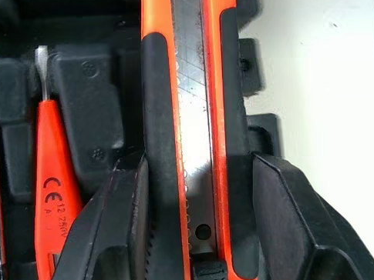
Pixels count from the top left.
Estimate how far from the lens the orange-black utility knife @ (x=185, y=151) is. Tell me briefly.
Seen from the camera, the orange-black utility knife @ (x=185, y=151) lies at a depth of 101 millimeters.
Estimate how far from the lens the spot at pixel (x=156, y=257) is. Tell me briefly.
Seen from the camera, the spot at pixel (x=156, y=257) lies at a depth of 91 millimeters.
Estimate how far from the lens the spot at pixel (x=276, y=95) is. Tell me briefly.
Seen from the camera, the spot at pixel (x=276, y=95) lies at a depth of 136 millimeters.
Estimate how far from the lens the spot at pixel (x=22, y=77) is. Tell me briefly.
Seen from the camera, the spot at pixel (x=22, y=77) lies at a depth of 96 millimeters.
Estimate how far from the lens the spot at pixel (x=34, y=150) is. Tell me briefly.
Seen from the camera, the spot at pixel (x=34, y=150) lies at a depth of 94 millimeters.
